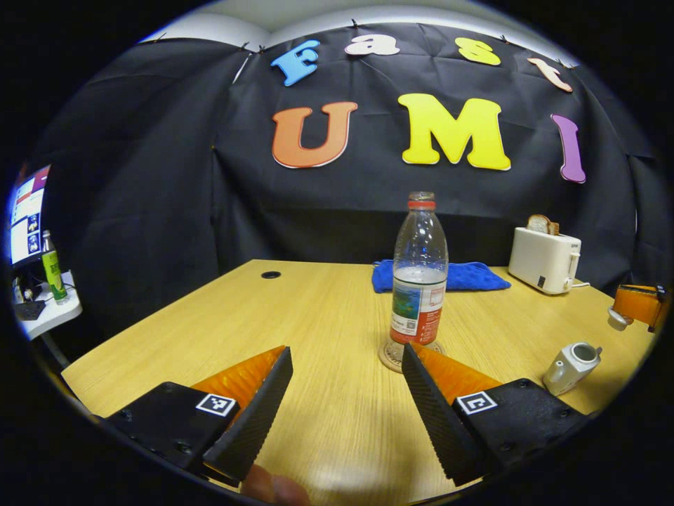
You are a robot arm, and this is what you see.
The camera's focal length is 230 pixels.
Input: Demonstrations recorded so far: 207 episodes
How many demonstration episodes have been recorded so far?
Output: So far, 207 episodes have been recorded.
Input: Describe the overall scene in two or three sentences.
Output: A two-jawed gripper with orange and black fingers reaches over a light wooden table set in front of black curtains decorated with colourful letters. A clear bottle with a red cap ring stands on a round coaster, with a blue cloth behind it. A white toaster holding bread and a small silvery container are on the right.
Input: The point at x=189, y=382 from the wooden table at x=324, y=316, distance (centimeters)? Answer in a sentence.
Output: The vector from the point at x=189, y=382 to the wooden table at x=324, y=316 has a length of 23.8 centimeters.
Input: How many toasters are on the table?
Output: One toaster
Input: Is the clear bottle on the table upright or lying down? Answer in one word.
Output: Upright
